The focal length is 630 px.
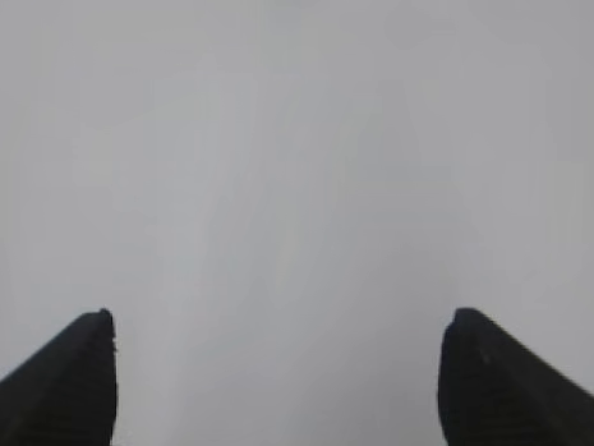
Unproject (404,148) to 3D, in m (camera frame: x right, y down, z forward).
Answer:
(0.062, -0.043, 0.364)

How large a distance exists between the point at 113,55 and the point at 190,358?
0.654 ft

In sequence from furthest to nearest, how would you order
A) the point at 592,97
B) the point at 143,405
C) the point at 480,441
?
the point at 592,97, the point at 143,405, the point at 480,441

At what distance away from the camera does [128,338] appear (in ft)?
1.073

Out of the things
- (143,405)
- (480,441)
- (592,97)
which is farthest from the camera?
(592,97)

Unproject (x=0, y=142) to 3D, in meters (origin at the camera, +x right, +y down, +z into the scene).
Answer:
(-0.177, -0.048, 0.371)

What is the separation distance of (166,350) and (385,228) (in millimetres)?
134

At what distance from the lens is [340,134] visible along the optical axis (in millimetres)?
369

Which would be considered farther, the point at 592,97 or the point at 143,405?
the point at 592,97

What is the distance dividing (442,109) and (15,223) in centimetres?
25.5

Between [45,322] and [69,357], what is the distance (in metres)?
0.256

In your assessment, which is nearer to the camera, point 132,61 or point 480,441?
point 480,441

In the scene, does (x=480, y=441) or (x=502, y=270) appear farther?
(x=502, y=270)

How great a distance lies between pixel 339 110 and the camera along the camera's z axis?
0.375m

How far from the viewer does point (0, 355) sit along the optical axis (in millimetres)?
325

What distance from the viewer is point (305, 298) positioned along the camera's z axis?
0.333 meters

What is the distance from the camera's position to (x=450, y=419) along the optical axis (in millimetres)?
115

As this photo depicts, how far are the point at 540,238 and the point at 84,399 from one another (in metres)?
0.292

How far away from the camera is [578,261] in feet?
1.106

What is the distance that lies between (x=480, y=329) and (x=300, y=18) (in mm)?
331

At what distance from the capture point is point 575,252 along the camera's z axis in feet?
1.112

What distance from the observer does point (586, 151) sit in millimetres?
360

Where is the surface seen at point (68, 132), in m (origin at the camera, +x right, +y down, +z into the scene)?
(-0.138, -0.055, 0.373)
